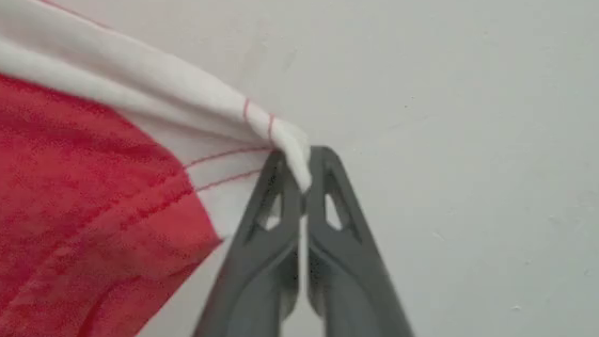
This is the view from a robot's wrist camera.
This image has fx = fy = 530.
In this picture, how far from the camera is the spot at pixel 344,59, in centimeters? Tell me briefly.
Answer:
The z-distance from the camera to the spot at pixel 344,59 is 25.8 centimeters.
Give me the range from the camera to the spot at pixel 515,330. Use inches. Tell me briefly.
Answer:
Seen from the camera, the spot at pixel 515,330 lies at a depth of 11.7 inches.
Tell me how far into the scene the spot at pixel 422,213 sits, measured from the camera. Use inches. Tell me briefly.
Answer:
The spot at pixel 422,213 lies at roughly 11.0 inches from the camera.
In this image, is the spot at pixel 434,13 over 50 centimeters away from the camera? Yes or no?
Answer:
no
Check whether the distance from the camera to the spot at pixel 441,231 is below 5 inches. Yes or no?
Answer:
no
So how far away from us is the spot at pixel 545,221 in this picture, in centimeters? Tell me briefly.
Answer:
The camera sees the spot at pixel 545,221 at a depth of 27.3 centimeters.
